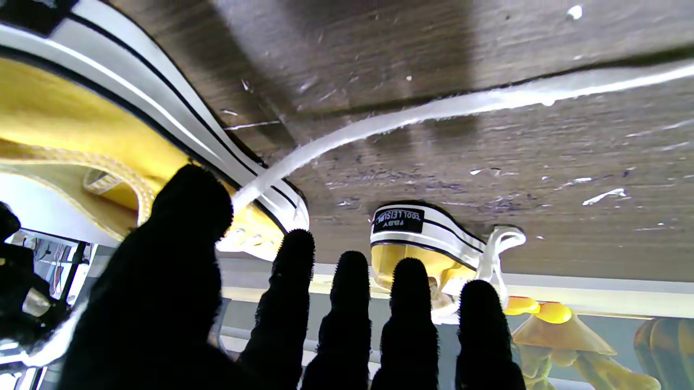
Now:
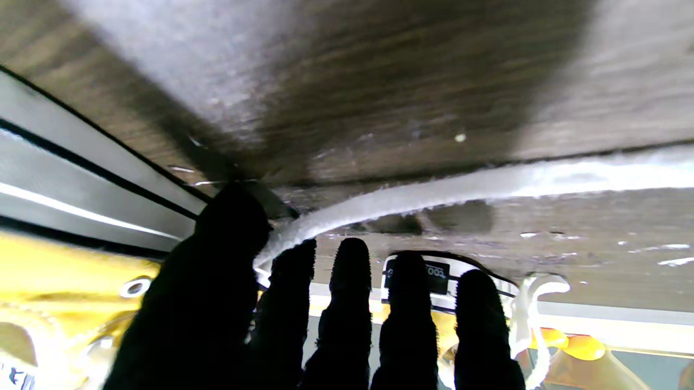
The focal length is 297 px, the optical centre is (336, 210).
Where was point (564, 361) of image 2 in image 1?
[535, 325]
